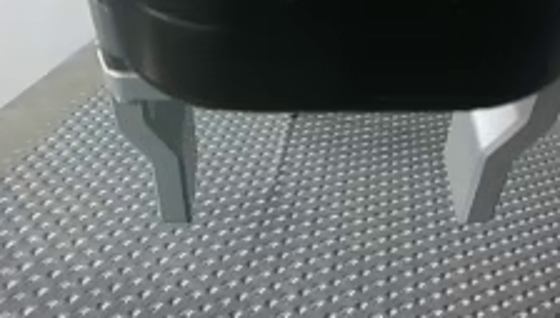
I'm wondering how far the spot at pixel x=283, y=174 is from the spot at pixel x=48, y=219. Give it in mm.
212 mm
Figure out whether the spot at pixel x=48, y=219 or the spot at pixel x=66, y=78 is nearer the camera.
The spot at pixel x=48, y=219
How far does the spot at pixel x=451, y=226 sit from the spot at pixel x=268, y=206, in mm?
153 mm
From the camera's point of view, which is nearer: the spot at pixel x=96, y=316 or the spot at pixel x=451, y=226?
The spot at pixel x=96, y=316
